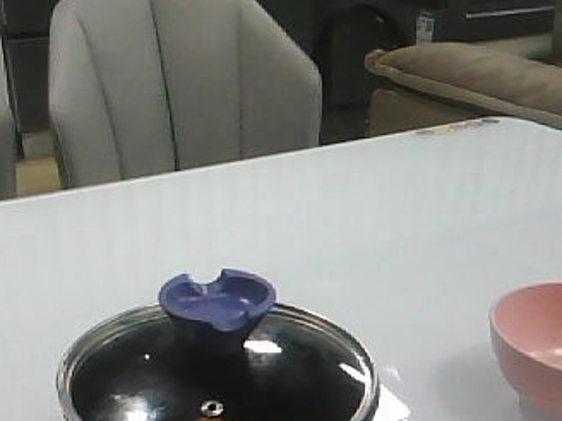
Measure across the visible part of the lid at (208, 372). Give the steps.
Real span ~ 17.0 cm
Edge pixels: (59, 390), (365, 355)
Span in pixels = sqrt((365 - 59)**2 + (390 - 355)**2) = 308 px
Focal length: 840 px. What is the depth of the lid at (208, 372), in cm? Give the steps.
Distance from the camera = focal length * real span / span in pixels = 840 * 17.0 / 308 = 46.4 cm
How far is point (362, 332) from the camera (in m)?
0.675
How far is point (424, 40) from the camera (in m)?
2.117
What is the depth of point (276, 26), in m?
1.441
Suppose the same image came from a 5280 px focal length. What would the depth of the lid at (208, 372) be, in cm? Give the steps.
Distance from the camera = focal length * real span / span in pixels = 5280 * 17.0 / 308 = 291.4 cm
